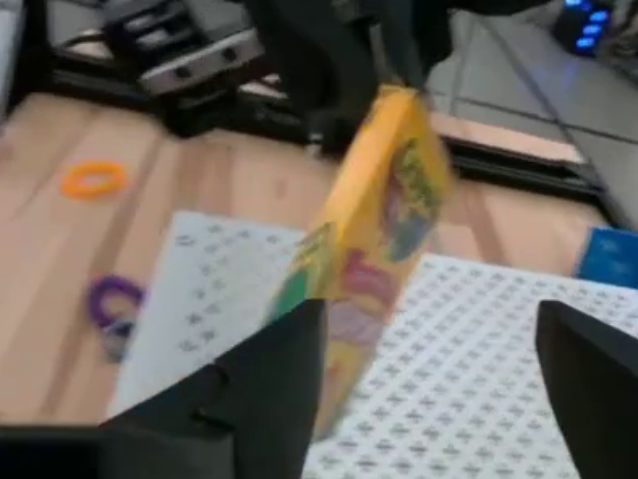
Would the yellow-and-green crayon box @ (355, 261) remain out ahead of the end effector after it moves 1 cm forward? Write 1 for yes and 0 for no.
1
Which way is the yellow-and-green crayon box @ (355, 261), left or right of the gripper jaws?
Left.
